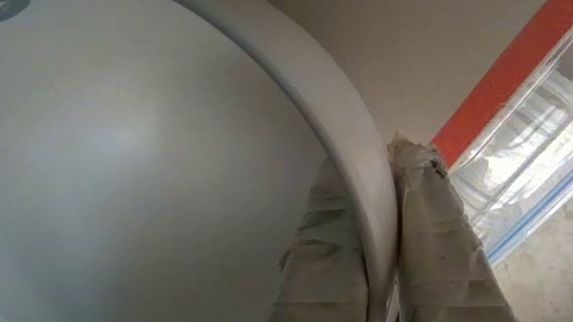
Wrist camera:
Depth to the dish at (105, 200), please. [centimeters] 16.4 centimeters
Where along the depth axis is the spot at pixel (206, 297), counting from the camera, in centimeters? 16.6 centimeters
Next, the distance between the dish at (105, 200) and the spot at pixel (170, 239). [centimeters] 2.4 centimeters
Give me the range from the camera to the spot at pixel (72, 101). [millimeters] 152 millimeters
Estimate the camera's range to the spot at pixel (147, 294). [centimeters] 16.6 centimeters
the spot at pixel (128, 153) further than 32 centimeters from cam No
